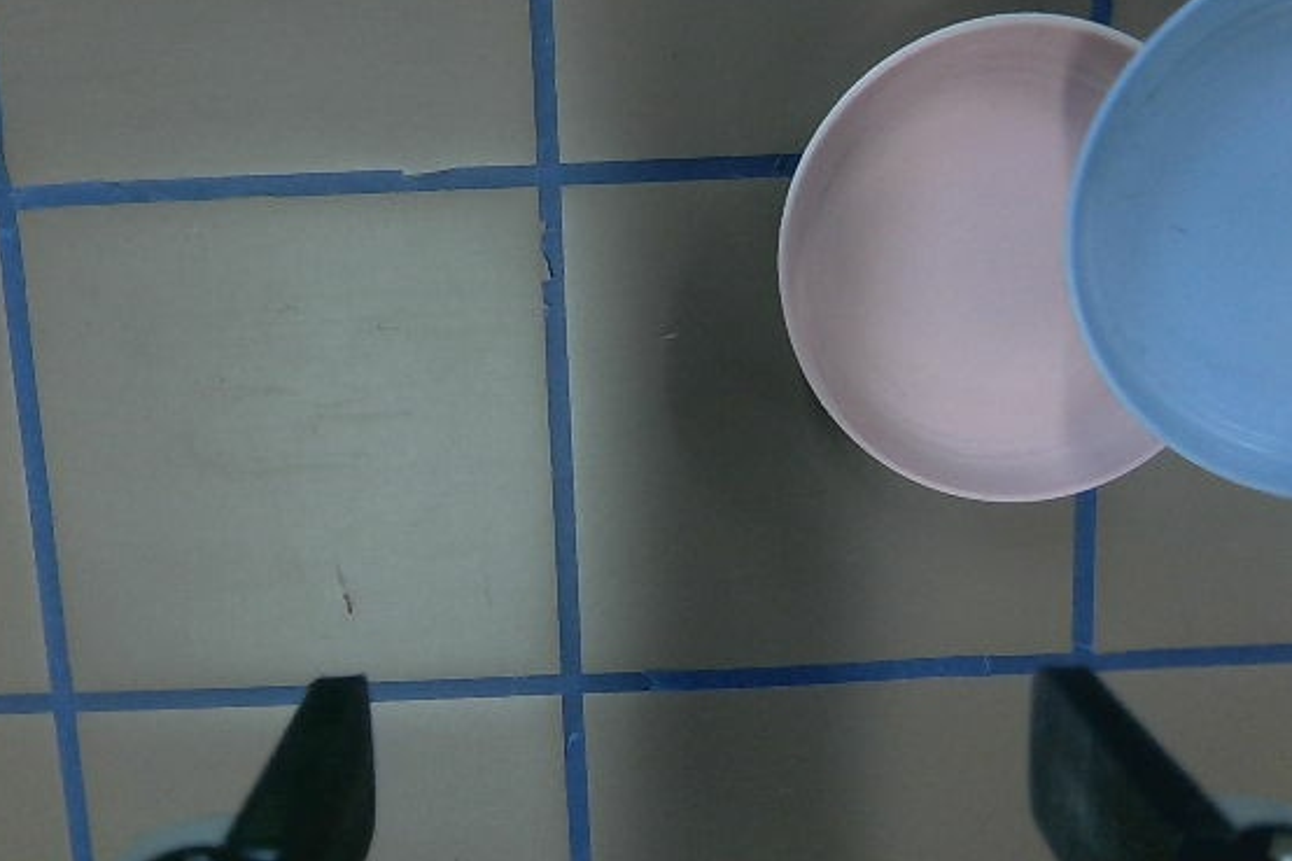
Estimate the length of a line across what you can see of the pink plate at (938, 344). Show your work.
Real size ≈ 19.7 cm
Edges: (951, 27), (975, 498)
Size in pixels = √((975 − 951)² + (498 − 27)²) = 472 px
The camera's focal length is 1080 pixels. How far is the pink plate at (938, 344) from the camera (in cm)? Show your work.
Distance = focal length × real size ÷ size in pixels = 1080 × 19.7 ÷ 472 = 45.1 cm
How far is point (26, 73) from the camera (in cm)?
46.2
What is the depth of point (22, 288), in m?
0.47
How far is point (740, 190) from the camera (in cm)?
47.2
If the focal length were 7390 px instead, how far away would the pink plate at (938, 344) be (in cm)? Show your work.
Distance = focal length × real size ÷ size in pixels = 7390 × 19.7 ÷ 472 = 308.4 cm
